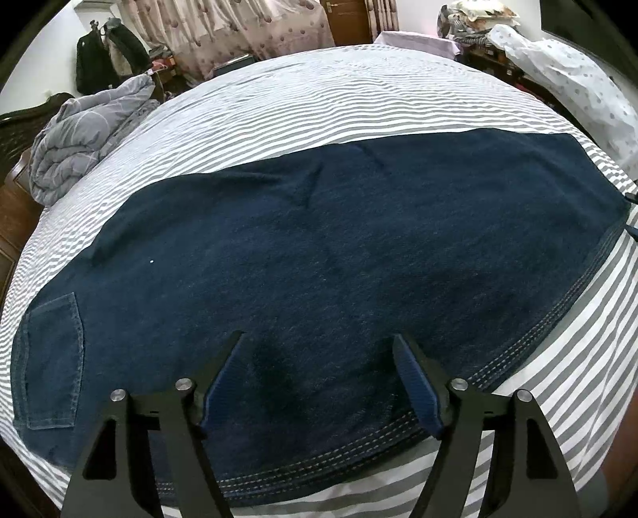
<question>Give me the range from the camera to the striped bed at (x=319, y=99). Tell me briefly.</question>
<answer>It's roughly 326 millimeters from the lens.</answer>
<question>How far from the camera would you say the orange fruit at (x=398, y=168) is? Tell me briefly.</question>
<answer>There isn't an orange fruit in this view.</answer>
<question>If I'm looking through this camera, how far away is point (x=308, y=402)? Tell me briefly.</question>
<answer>Roughly 106 millimeters from the viewpoint.</answer>
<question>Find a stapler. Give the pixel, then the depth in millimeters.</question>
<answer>The camera can't see the stapler from here.</answer>
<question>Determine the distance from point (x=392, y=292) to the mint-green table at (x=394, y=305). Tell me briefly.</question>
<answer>I can't tell, because I don't see any mint-green table.</answer>
